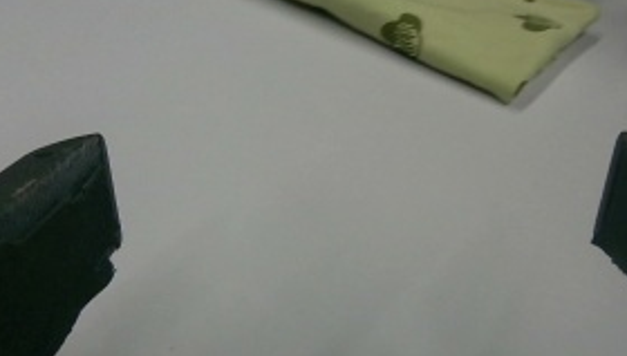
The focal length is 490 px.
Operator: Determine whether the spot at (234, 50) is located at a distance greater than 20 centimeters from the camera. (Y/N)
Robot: Y
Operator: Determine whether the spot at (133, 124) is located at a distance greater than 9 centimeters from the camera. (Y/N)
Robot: Y
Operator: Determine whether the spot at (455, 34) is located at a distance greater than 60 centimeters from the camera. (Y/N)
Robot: N
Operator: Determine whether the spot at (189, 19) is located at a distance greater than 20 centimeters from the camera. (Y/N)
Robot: Y
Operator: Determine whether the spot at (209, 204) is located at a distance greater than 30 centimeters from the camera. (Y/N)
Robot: N
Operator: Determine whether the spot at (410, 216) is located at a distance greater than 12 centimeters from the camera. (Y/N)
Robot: Y
